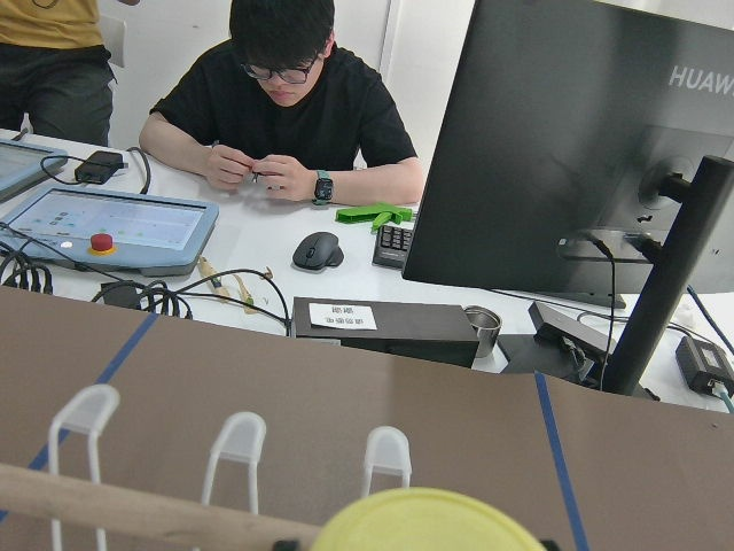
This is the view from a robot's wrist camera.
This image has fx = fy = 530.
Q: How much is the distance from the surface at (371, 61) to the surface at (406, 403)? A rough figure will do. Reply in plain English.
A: The direct distance between the surface at (371, 61) and the surface at (406, 403) works out to 200 centimeters.
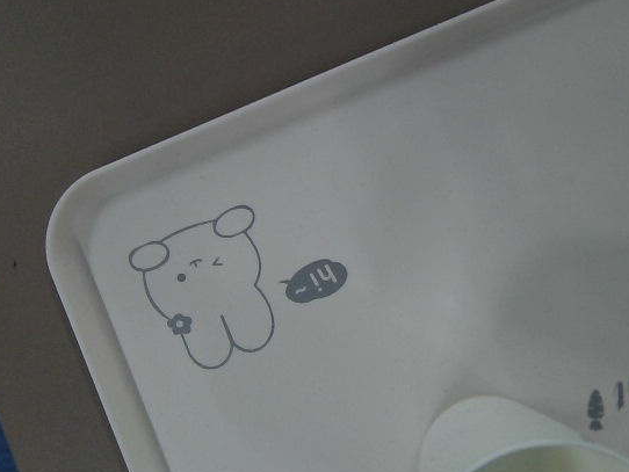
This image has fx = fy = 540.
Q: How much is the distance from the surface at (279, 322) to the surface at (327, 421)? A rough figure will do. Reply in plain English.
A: The direct distance between the surface at (279, 322) and the surface at (327, 421) works out to 5 centimeters.
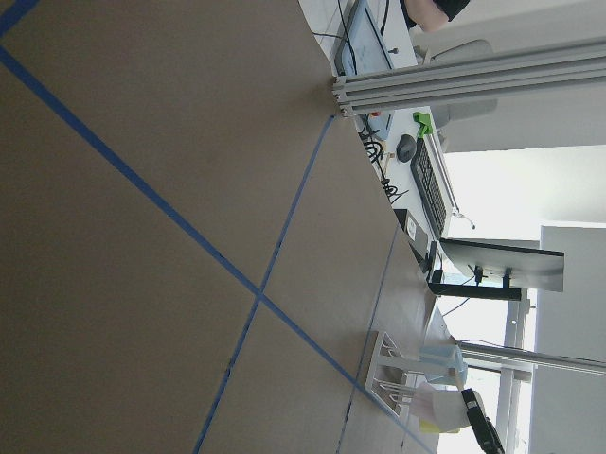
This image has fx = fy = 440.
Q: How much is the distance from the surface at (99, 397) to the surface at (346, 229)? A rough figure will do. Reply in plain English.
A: The direct distance between the surface at (99, 397) and the surface at (346, 229) works out to 52 centimeters.
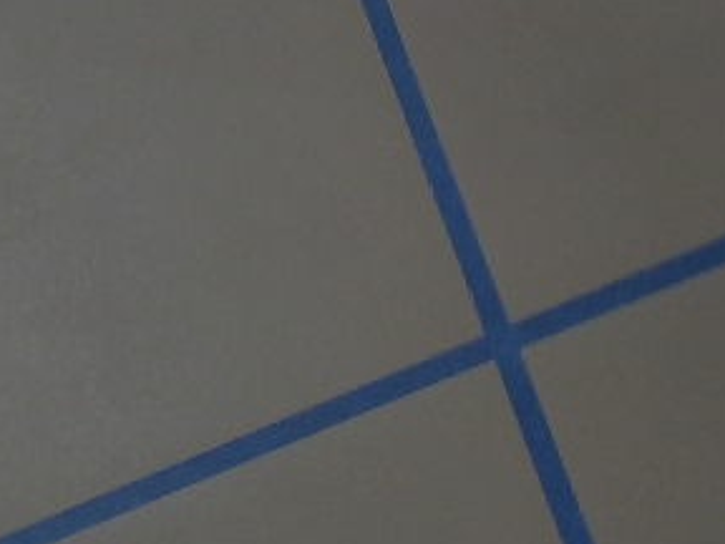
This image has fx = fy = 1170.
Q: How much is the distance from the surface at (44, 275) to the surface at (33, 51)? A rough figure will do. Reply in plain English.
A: The direct distance between the surface at (44, 275) and the surface at (33, 51) works out to 10 centimeters.
